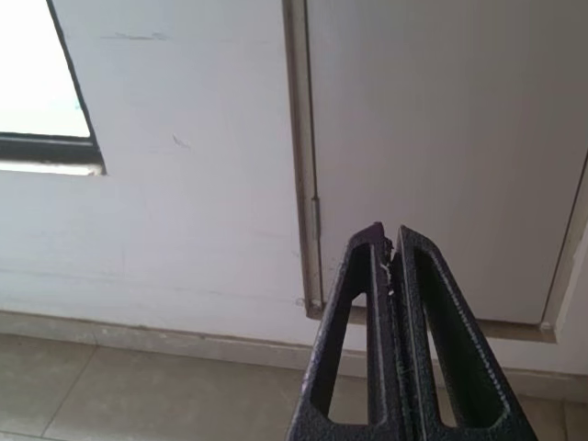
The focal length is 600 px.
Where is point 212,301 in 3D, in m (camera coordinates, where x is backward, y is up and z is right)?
(-1.462, -0.199, -0.194)

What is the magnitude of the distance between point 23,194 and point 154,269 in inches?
12.83

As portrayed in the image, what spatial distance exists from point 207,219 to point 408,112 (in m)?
0.486

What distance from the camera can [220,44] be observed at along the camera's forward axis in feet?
3.502

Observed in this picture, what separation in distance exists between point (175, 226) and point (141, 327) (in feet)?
1.256

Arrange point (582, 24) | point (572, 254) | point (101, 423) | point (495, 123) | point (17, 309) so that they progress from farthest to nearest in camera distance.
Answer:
point (17, 309) → point (101, 423) → point (572, 254) → point (495, 123) → point (582, 24)

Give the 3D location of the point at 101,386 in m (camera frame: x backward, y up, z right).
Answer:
(-1.533, -0.423, -0.485)

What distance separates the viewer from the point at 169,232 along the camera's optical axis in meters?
1.355

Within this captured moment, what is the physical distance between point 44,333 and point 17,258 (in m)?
0.255

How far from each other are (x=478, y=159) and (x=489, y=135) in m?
0.051

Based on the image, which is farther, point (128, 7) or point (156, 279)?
point (156, 279)

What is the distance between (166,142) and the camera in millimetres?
1215

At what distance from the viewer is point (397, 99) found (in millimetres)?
1079

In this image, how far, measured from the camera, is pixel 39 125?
4.449ft

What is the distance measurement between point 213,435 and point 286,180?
63.0 cm

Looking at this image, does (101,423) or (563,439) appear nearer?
(563,439)

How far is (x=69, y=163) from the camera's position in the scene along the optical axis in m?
1.332

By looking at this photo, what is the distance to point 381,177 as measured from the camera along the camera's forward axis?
3.873 ft

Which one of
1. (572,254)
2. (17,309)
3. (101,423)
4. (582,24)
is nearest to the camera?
(582,24)

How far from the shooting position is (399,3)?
985 mm

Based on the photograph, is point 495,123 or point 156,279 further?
point 156,279

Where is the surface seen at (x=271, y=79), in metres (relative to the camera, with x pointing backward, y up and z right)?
(-1.085, 0.244, -0.037)

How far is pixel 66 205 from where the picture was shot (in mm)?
1378
